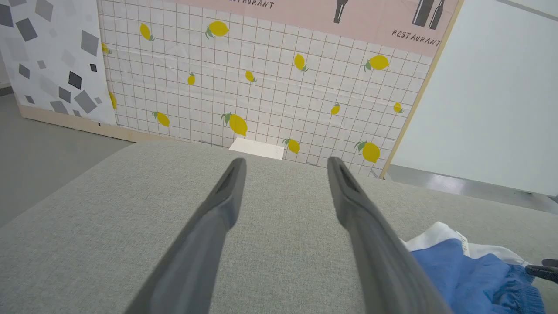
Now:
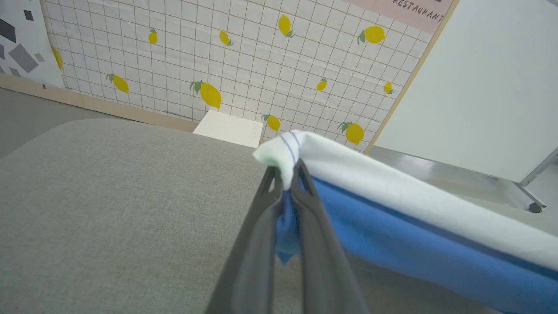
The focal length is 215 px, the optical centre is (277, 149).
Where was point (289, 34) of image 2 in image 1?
[304, 68]
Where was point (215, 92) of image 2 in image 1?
[242, 121]
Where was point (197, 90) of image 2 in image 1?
[226, 121]
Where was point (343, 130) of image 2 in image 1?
[360, 149]
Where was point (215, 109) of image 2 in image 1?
[241, 137]
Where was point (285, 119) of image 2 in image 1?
[304, 142]
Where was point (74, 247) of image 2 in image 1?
[156, 217]
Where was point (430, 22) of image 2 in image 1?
[428, 47]
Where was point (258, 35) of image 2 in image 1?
[278, 72]
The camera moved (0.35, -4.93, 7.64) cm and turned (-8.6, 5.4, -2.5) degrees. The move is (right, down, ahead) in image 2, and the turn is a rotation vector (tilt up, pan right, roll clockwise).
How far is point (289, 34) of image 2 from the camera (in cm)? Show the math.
Match in image 1: (304, 68)
Lens distortion: small
Corrected for the turn = (304, 68) rotated by (8.6, -5.4, 2.5) degrees = (289, 30)
Parallax in y = 30 − 34 = -4 px, too small to triangulate
Depth ≈ 68.3 cm
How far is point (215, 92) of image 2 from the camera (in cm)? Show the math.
Match in image 1: (242, 121)
Lens distortion: small
Corrected for the turn = (242, 121) rotated by (8.6, -5.4, 2.5) degrees = (221, 84)
Parallax in y = 84 − 92 = -8 px, too small to triangulate
Depth ≈ 80.8 cm
